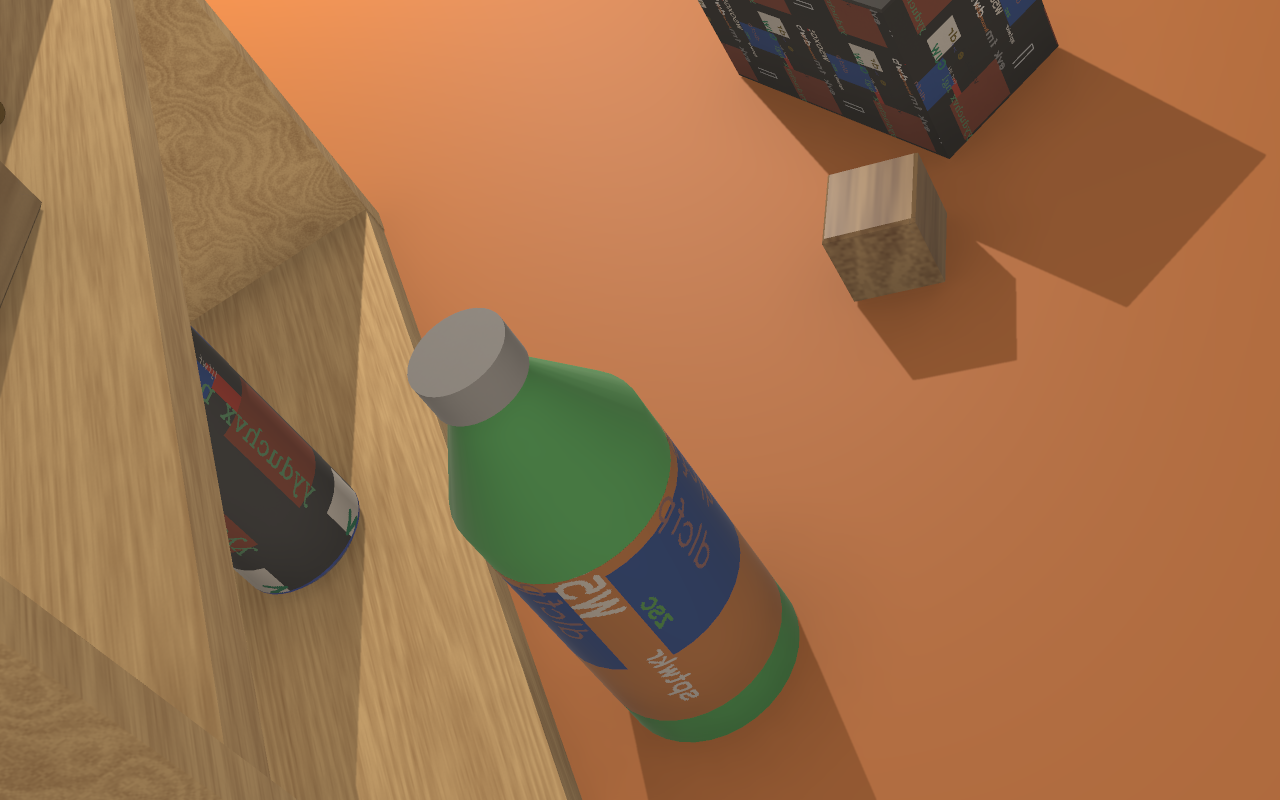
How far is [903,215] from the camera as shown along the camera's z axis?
1.927 ft

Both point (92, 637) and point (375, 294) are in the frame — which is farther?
point (375, 294)

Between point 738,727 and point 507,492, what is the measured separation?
128 mm

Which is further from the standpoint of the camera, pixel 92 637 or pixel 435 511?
pixel 435 511

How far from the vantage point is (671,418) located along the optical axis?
62.9 cm

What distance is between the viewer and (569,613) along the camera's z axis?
1.580ft

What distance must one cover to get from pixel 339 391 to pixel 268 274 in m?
0.108

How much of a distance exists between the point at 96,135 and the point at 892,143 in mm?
308

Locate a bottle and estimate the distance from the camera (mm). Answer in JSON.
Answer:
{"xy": [605, 531], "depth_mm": 458}

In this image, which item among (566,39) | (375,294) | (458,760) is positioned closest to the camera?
(458,760)

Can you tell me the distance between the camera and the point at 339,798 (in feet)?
1.862

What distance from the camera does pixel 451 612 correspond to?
597 millimetres

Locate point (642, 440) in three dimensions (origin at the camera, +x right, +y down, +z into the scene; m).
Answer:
(0.001, 0.011, 0.464)

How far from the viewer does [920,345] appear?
0.594m

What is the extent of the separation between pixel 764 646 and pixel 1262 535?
5.92 inches

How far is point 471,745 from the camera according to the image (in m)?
0.555

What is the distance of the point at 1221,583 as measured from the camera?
0.485 meters

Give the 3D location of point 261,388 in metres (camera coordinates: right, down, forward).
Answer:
(-0.165, -0.005, 0.733)
